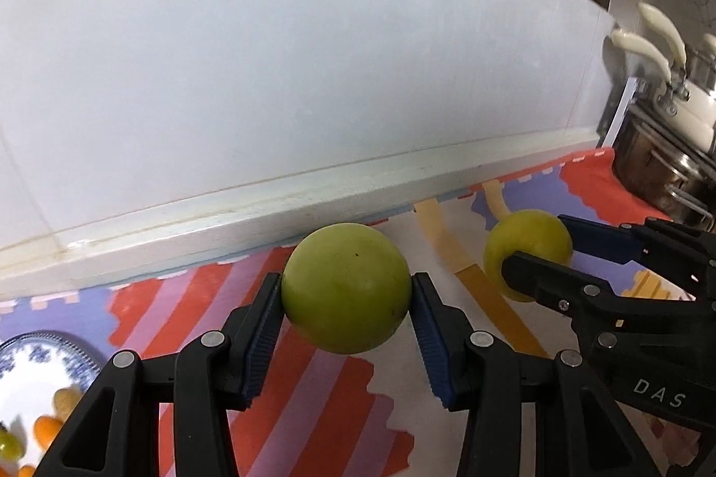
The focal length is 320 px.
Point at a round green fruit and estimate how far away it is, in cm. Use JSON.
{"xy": [345, 287], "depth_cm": 9.4}
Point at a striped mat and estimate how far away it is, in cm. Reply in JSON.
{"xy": [298, 404], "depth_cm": 16.0}
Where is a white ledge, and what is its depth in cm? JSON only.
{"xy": [247, 210], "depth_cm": 22.4}
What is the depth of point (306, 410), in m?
0.16
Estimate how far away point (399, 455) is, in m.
0.14
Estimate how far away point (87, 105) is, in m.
0.13
